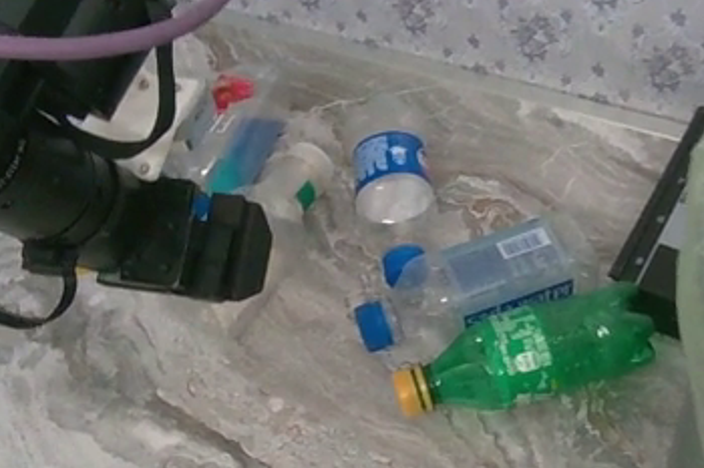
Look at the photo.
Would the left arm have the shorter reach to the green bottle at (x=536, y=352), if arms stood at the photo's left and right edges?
No
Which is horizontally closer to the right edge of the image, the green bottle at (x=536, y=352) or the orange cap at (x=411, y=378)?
The green bottle
